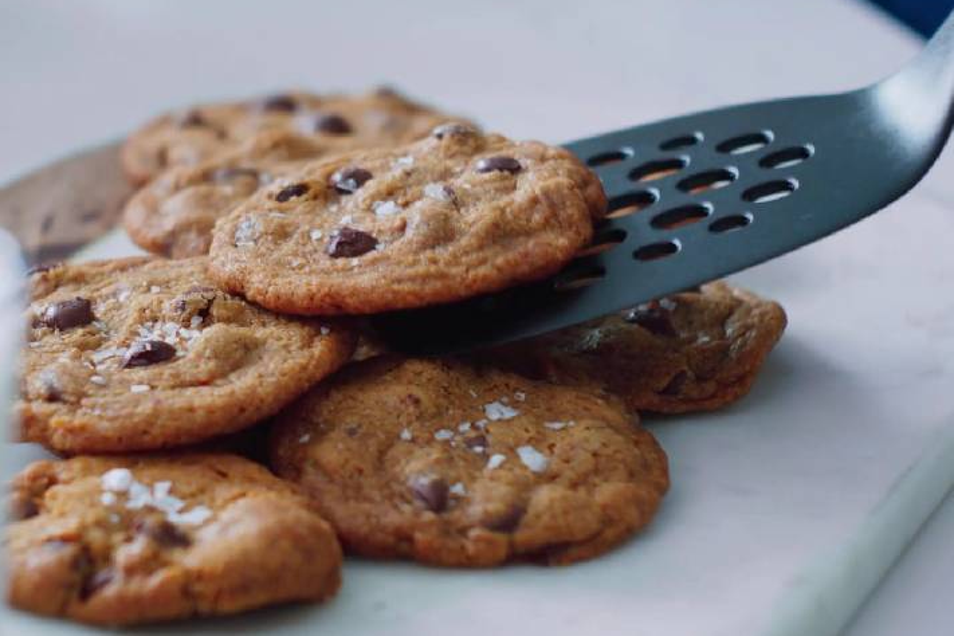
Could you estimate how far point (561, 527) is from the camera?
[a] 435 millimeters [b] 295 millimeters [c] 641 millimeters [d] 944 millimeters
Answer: [a] 435 millimeters
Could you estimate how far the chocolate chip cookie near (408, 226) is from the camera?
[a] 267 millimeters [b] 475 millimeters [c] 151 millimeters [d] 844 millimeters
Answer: [b] 475 millimeters
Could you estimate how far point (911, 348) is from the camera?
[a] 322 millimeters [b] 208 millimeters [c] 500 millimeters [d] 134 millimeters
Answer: [c] 500 millimeters
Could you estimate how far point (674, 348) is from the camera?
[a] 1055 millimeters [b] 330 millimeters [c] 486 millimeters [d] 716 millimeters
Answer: [c] 486 millimeters
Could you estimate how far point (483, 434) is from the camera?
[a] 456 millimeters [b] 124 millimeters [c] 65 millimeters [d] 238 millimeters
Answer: [a] 456 millimeters
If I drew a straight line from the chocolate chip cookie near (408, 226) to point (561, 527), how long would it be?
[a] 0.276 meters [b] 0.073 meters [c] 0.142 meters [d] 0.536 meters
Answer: [b] 0.073 meters
